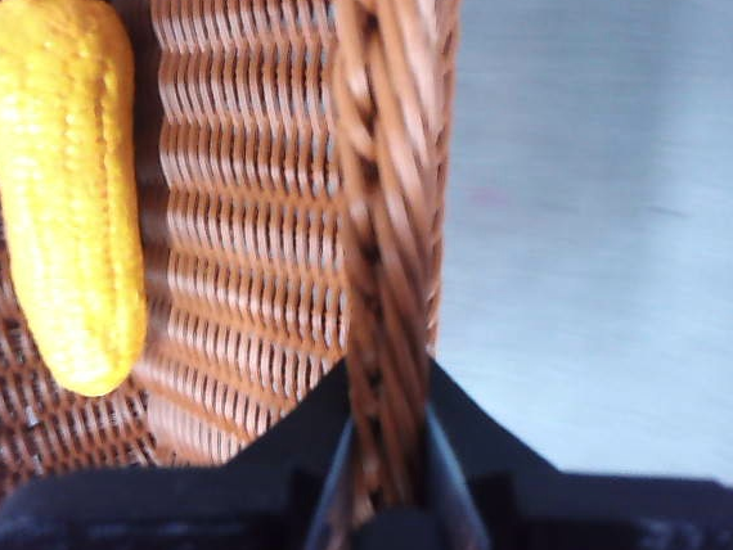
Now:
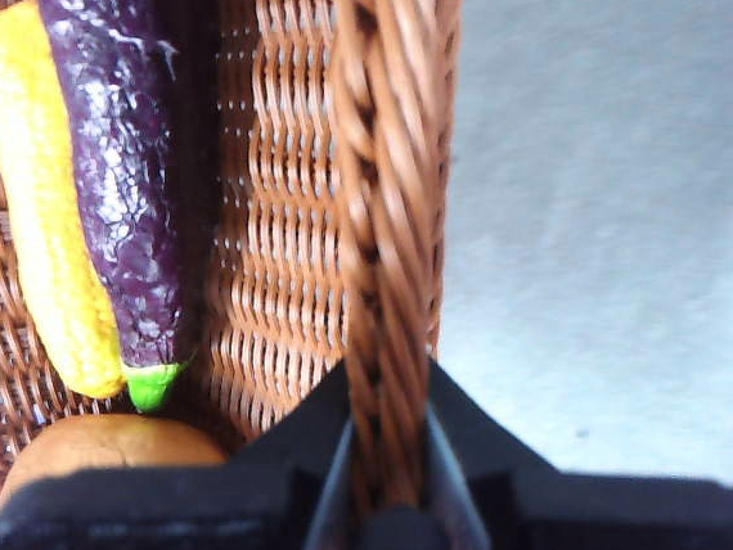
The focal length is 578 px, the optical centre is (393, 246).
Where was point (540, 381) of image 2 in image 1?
hidden
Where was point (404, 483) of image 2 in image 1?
on the gripper
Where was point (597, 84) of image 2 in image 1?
hidden
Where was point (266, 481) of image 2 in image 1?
on the gripper
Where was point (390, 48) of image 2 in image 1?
moved
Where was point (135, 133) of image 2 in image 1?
out of view
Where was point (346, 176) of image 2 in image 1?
moved
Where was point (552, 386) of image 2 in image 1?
hidden
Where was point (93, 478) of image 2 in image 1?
on the gripper
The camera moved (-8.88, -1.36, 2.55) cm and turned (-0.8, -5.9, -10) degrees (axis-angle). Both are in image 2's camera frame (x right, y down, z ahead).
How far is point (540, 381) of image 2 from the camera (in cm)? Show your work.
Same point in image 1: hidden, so can't triangulate
Depth by eye ≈ 32.3 cm
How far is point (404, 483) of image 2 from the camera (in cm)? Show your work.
Same point in image 1: it moves with the camera, so can't triangulate
Depth by eye ≈ 10.0 cm
